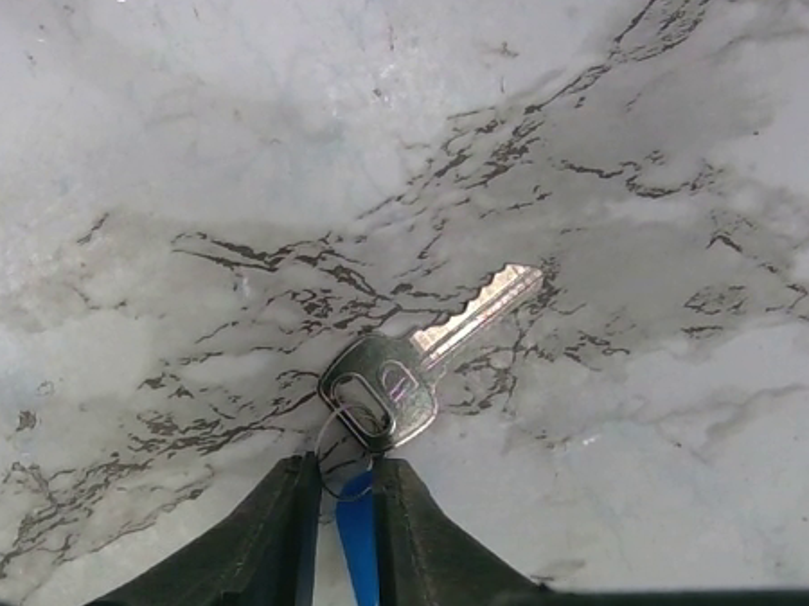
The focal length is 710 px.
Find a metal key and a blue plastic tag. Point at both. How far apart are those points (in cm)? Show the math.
Metal key: pixel (378, 383), depth ~ 15.2 cm
Blue plastic tag: pixel (355, 513), depth ~ 15.5 cm
Offset across the image ~ 2.9 cm
Depth offset = 15.5 - 15.2 = 0.3 cm
Straight-line distance = sqrt(offset across the image**2 + depth offset**2) = sqrt(2.9**2 + 0.3**2) = 2.9 cm
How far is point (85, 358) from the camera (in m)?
0.143
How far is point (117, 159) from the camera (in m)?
0.133
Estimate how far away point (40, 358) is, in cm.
14.2
